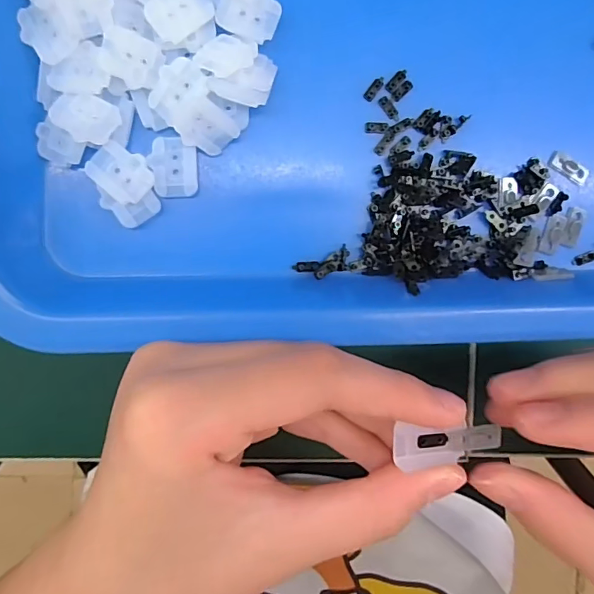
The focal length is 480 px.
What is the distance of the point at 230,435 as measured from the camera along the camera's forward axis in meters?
0.121

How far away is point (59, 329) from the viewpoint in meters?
0.154

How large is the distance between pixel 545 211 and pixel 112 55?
0.169 meters

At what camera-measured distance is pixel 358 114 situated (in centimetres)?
17.6

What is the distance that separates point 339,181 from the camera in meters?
0.178

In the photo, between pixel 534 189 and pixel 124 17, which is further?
pixel 534 189

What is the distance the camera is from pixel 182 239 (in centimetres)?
17.9

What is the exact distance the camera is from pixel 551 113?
0.185m

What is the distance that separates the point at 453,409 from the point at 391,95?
0.113 meters

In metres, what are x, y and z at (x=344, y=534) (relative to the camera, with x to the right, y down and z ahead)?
(0.012, 0.064, 0.139)

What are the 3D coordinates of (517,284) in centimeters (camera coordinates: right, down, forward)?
(8.3, -0.6, 18.6)

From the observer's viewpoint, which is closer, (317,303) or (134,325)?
(134,325)

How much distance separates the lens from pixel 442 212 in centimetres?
18.1

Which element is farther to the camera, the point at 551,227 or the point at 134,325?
the point at 551,227

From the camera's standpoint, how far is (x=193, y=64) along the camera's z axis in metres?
0.156

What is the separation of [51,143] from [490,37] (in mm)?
169

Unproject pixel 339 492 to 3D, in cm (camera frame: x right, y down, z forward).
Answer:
(1.2, 5.4, 14.2)

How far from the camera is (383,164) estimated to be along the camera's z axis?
0.583ft

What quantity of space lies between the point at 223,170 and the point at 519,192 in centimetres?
11.4
